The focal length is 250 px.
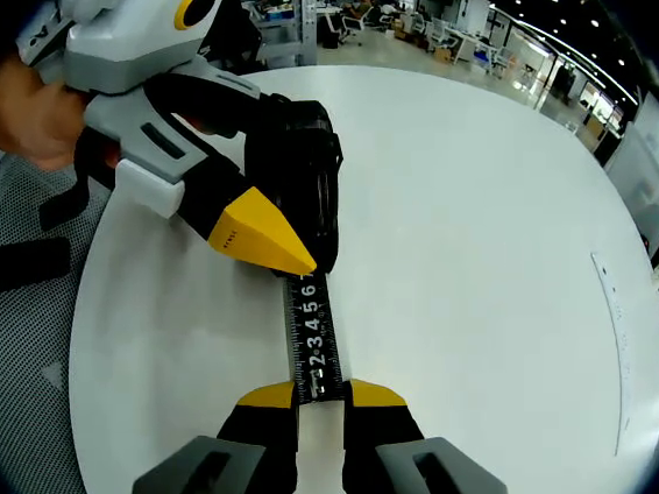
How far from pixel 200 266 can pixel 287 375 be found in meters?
0.10

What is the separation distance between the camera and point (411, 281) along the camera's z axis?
0.15m

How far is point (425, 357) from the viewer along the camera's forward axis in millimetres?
128

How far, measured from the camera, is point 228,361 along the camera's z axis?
0.12 metres

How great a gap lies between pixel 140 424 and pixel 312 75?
0.50m

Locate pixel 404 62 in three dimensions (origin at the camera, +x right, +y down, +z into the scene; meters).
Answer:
(1.010, -2.470, 2.498)

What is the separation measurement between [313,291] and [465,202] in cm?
15.6

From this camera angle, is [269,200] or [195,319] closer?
[269,200]

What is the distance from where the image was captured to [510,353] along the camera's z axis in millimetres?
126

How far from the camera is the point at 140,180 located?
7.7 centimetres

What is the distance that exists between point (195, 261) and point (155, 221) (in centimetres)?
6.9

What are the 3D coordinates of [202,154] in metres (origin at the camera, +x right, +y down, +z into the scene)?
(-0.058, -0.043, 0.097)

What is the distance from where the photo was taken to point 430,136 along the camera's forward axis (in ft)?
0.78

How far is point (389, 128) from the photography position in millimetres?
240

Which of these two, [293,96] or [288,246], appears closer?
[288,246]

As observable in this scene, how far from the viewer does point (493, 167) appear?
221mm

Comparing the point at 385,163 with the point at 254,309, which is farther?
the point at 385,163
